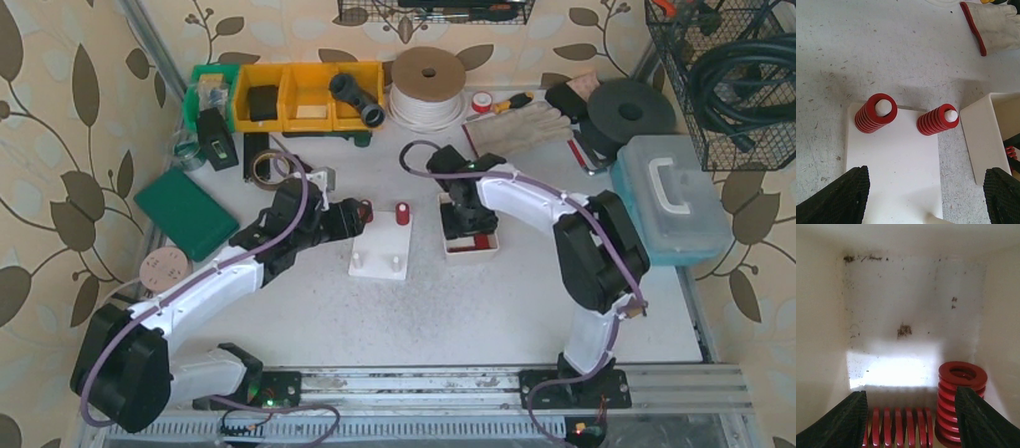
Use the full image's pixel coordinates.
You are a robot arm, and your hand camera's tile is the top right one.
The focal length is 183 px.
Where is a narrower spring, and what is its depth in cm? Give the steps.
Position in the image: (937, 119)
Edge pixels: (932, 110), (942, 131)
Apparent size = √((942 − 932)² + (131 − 110)²) = 23 px
Real size ≈ 2.8 cm
Distance = focal length × real size / apparent size = 183 × 2.8 / 23 = 22.3 cm
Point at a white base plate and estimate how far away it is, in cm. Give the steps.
Position in the image: (899, 172)
Edge pixels: (845, 163), (939, 163)
Apparent size = 939 − 845 = 94 px
Real size ≈ 11.8 cm
Distance = focal length × real size / apparent size = 183 × 11.8 / 94 = 23.0 cm
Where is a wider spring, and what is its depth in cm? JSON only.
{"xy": [875, 113], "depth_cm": 16.4}
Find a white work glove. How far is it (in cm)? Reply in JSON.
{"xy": [999, 23], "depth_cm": 44.3}
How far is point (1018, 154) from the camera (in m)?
0.26
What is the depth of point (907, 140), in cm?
23.3
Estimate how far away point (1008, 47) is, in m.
0.42
